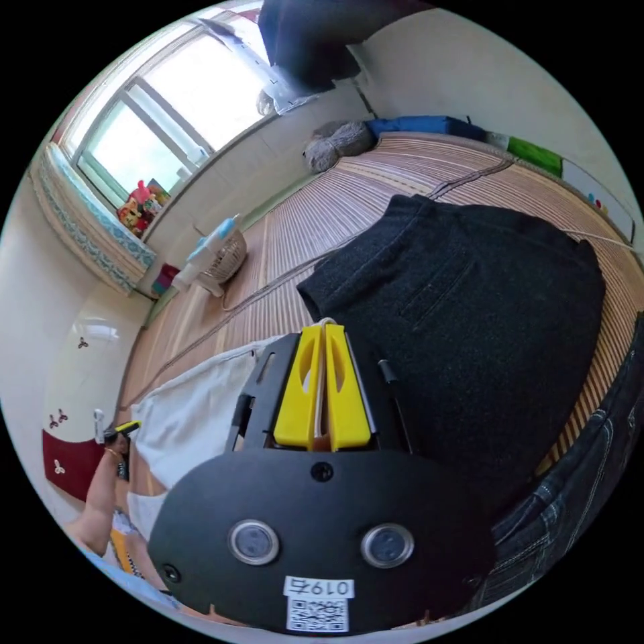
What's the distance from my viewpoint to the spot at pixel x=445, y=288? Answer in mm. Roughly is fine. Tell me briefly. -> Depth: 212 millimeters.
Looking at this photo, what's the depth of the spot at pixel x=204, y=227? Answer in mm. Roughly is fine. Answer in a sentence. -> It's about 1383 millimeters away.
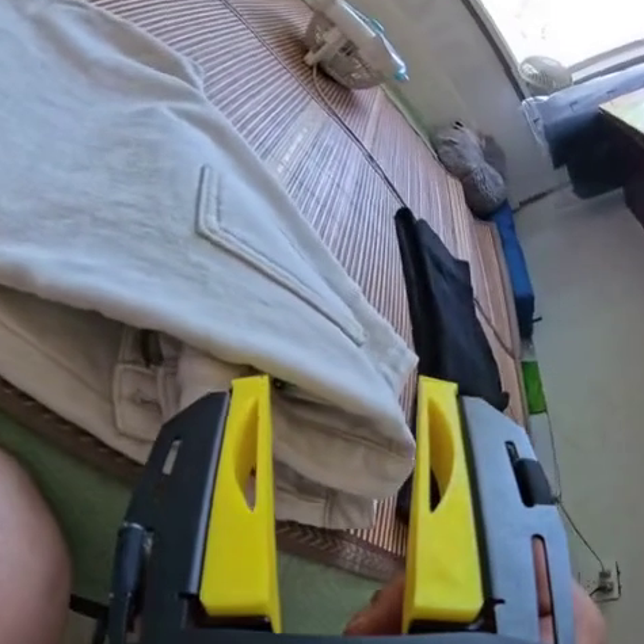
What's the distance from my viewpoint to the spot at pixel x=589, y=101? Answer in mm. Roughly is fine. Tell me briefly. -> Depth: 1415 millimeters.
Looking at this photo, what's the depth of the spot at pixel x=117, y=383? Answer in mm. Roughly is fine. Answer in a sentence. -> It's about 270 millimeters away.
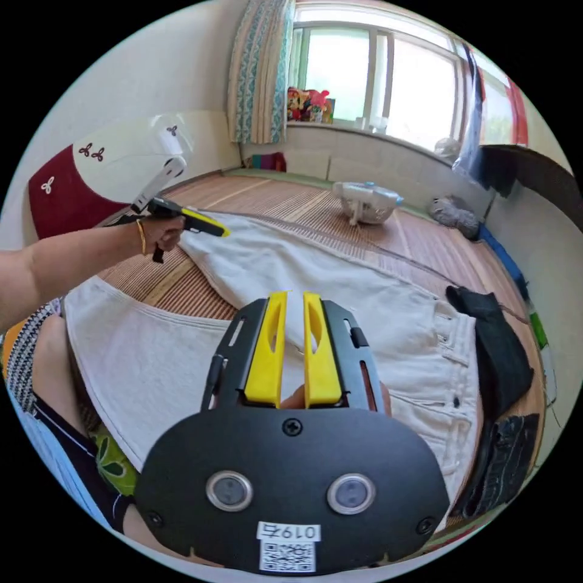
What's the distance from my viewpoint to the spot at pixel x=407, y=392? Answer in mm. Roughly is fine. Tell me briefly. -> Depth: 236 millimeters.
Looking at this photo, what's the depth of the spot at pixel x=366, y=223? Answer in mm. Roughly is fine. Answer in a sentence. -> It's about 804 millimeters away.
